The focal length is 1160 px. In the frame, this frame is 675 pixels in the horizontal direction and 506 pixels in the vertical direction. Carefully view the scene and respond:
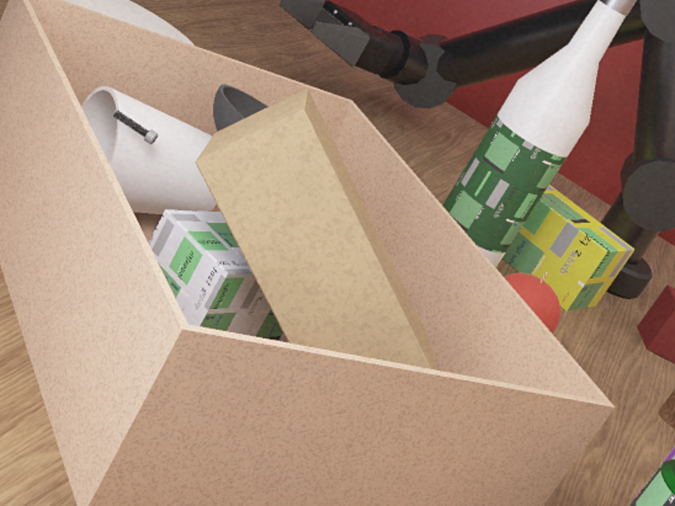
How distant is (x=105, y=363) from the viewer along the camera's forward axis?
585mm

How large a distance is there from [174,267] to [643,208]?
69.8 centimetres

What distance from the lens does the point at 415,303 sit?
864 mm

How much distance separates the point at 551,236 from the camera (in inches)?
46.78

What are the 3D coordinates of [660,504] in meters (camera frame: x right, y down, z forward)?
(0.181, 0.141, 0.648)

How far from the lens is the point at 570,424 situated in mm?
692

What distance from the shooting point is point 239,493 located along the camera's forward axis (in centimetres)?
60.8

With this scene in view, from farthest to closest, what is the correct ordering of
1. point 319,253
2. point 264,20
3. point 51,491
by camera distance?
point 264,20 > point 319,253 > point 51,491

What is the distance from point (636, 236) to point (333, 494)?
75.3cm

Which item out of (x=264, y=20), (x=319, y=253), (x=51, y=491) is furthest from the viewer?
(x=264, y=20)

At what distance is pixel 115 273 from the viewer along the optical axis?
1.957 feet

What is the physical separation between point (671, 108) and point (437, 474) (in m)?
0.710

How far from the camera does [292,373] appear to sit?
0.573 m

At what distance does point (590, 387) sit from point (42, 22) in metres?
0.462

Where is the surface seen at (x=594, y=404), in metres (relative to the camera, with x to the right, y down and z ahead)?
(0.153, 0.090, 0.690)

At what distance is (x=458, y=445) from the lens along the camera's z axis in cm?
66.0

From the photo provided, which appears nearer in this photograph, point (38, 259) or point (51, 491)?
point (51, 491)

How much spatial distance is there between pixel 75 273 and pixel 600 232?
704mm

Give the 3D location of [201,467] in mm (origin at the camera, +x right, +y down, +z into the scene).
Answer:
(-69, 108, 585)

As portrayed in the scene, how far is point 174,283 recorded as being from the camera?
28.80 inches

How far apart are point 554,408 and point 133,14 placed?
77.9 centimetres

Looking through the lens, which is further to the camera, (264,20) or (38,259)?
(264,20)

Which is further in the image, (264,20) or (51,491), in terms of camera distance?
(264,20)
